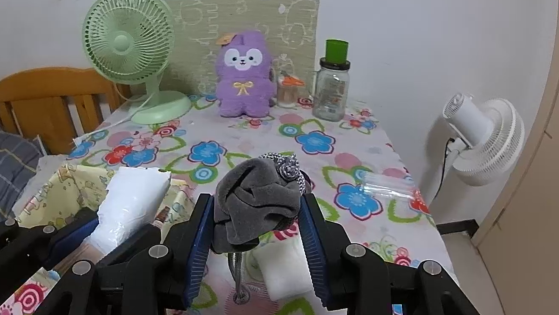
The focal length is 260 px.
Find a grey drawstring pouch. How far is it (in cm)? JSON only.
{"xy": [254, 203], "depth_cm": 10.2}
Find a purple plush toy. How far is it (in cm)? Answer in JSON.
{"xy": [245, 90], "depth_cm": 59.2}
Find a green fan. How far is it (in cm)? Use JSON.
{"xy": [127, 38], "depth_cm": 44.6}
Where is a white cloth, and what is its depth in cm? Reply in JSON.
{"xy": [282, 262], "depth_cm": 27.1}
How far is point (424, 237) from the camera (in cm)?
30.3
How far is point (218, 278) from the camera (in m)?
0.272
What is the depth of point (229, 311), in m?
0.235
